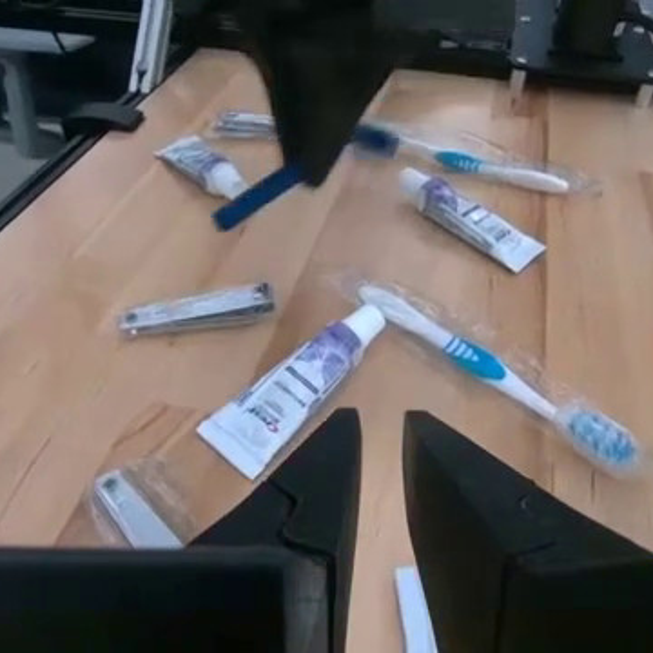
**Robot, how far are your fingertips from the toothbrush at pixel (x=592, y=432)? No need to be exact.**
7 in

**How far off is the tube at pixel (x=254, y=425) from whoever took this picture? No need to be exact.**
10 in

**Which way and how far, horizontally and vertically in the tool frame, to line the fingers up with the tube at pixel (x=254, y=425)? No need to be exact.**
Left by 2 in, down by 3 in

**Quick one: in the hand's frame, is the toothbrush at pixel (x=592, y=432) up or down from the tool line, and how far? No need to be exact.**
Down by 3 in

